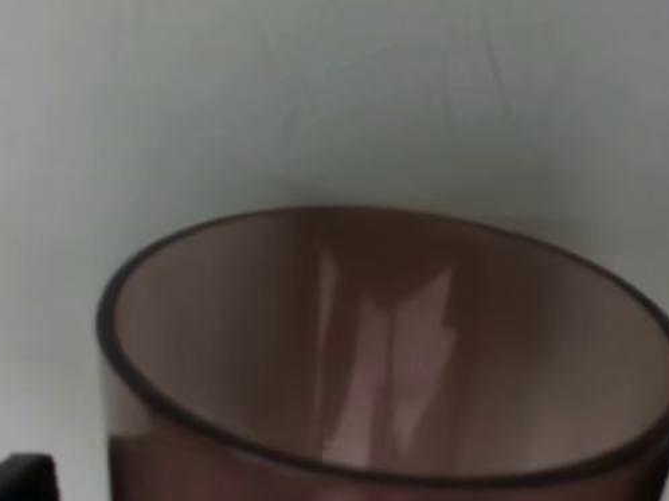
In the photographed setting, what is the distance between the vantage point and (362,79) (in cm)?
12.1

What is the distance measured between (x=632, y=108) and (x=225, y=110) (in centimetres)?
6.1

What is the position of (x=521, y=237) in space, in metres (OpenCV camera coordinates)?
(0.029, -0.002, 0.125)

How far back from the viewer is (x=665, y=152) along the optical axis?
126 mm

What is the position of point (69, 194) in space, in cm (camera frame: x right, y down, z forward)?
(-4.0, -0.8, 12.4)

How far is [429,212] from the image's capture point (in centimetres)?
12.5

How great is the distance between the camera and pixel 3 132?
0.396ft

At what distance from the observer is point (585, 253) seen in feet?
0.43

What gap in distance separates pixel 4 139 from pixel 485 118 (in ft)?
0.23

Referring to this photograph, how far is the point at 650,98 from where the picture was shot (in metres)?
0.12

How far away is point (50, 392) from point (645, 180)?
0.10m

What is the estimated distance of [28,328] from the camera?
5.15 inches

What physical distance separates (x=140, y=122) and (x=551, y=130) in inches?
2.43

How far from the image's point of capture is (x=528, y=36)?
120 millimetres

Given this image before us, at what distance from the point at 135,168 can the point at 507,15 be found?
0.194ft

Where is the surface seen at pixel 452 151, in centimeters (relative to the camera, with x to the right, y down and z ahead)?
(1.8, -1.5, 12.5)

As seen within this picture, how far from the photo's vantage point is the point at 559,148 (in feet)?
0.41

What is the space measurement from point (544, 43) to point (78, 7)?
6.7 centimetres
